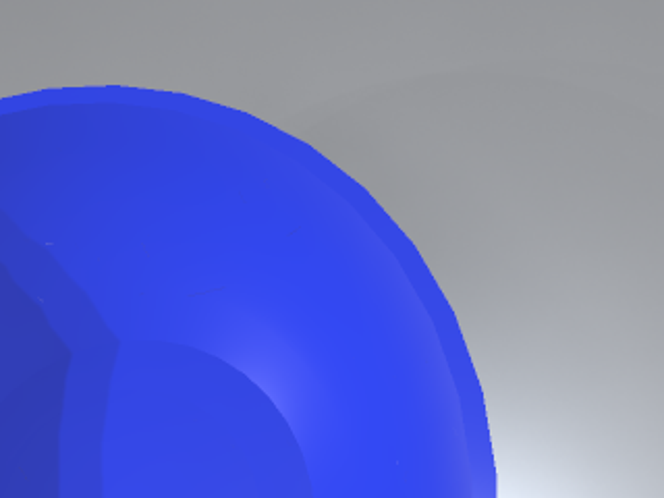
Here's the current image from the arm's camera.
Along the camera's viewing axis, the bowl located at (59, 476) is 6 in out.
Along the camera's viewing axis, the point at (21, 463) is 6 in out.
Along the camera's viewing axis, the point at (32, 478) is 6 in out.
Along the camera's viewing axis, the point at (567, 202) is 6 in out.
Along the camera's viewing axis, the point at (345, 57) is 7 in out.
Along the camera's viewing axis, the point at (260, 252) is 6 in out.
